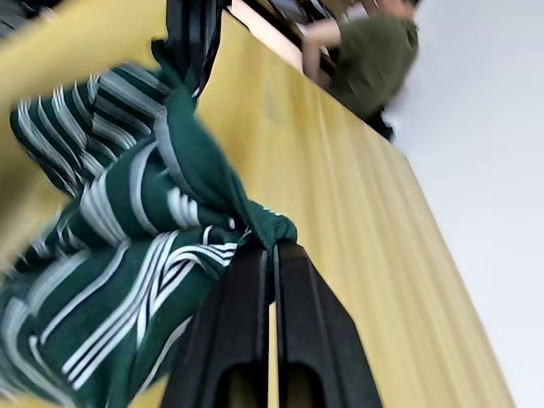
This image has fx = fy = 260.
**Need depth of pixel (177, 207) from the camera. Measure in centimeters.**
It's roughly 12.1cm from the lens.

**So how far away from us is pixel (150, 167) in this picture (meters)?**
Depth: 0.129m.

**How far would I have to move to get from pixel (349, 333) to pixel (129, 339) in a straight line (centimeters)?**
Just about 9.8cm.

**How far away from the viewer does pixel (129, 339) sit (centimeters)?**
Close to 10.9cm.

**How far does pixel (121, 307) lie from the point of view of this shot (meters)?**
Depth: 0.113m.

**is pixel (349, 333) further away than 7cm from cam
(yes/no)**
no

